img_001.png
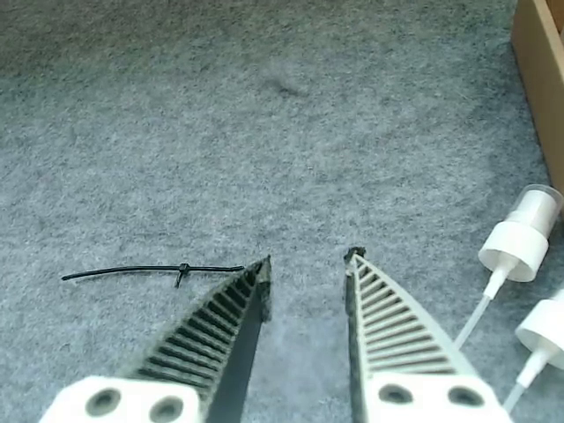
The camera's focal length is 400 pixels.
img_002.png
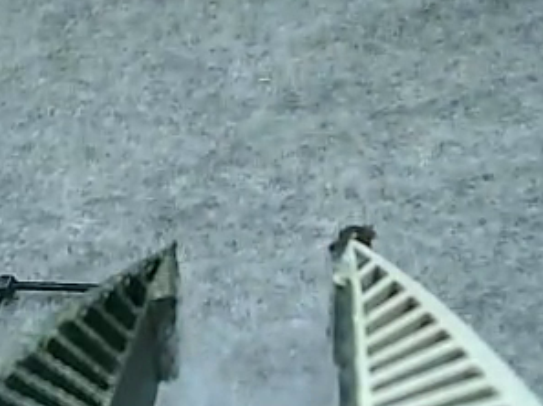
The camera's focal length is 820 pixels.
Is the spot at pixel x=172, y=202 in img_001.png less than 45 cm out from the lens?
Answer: Yes
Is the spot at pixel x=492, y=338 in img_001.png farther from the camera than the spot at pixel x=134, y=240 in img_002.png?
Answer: No
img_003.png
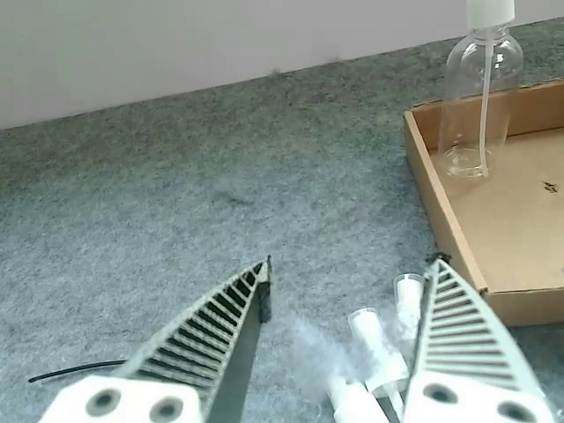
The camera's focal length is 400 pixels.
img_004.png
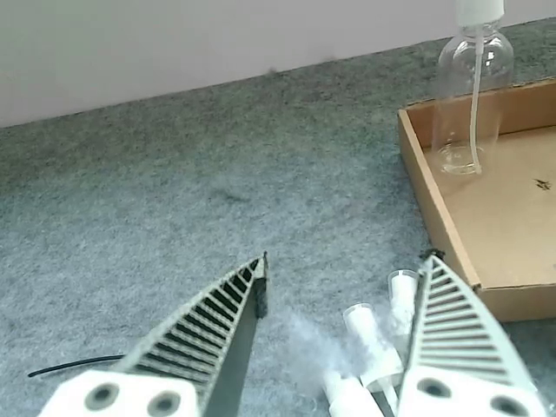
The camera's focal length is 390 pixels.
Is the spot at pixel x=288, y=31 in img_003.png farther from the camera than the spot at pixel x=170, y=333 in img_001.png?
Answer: Yes
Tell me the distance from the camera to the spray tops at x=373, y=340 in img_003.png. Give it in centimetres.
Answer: 20.6
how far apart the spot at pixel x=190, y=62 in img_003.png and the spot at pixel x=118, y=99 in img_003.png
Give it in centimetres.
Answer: 10.1
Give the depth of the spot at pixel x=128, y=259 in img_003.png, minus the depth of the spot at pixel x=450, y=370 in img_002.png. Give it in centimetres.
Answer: 20.8
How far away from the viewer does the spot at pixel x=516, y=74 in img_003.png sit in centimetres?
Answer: 23.0
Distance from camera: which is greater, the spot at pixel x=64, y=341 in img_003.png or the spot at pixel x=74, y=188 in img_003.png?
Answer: spot at pixel x=74, y=188 in img_003.png
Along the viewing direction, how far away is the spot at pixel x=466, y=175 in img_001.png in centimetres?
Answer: 20.7
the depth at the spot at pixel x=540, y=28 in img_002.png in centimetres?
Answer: 22.7
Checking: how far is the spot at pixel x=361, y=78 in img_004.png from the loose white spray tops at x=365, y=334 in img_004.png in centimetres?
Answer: 27.7
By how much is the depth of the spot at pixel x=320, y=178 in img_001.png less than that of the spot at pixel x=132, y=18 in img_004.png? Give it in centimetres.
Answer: 17.0
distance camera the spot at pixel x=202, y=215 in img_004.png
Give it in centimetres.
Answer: 31.3
